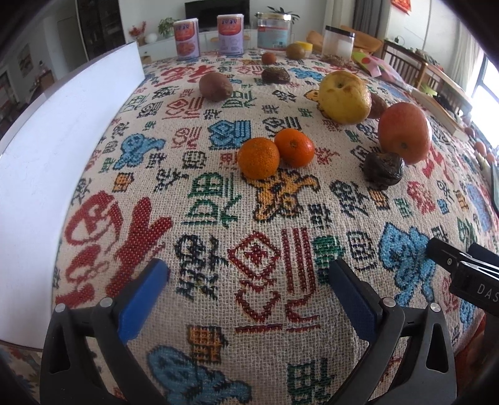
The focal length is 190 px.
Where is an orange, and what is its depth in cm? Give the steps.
Location: (259, 158)
Edges: (237, 158), (279, 158)
Size in pixels = 279 - 237 = 42 px
True size ≈ 3.1 cm
Depth = focal length * true size / size in pixels = 190 * 3.1 / 42 = 14.0 cm
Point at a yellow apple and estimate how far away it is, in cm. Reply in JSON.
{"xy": [343, 94], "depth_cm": 16.0}
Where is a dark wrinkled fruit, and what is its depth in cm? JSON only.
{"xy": [383, 169], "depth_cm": 12.5}
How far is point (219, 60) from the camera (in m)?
0.345
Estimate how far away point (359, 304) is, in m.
0.070
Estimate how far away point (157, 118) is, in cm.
20.3
